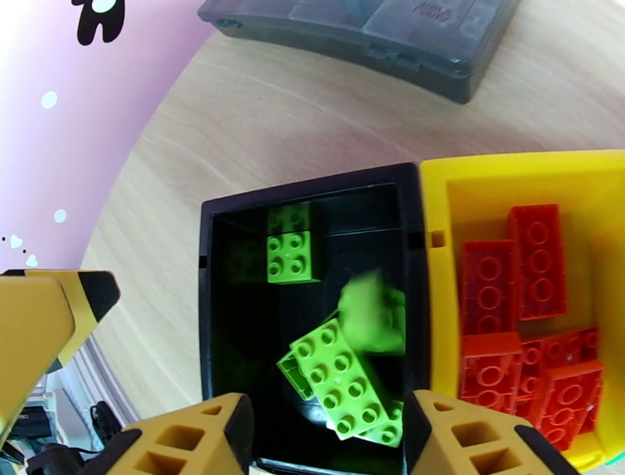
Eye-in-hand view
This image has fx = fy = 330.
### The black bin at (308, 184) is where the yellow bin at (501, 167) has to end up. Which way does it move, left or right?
left

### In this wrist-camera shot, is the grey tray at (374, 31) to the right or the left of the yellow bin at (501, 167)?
left

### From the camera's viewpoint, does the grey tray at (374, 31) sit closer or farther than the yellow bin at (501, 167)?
farther

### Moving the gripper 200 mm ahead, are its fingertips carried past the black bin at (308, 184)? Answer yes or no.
Yes.

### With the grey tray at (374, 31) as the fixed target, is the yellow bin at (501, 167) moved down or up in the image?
up

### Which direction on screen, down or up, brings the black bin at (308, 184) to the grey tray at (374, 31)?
up

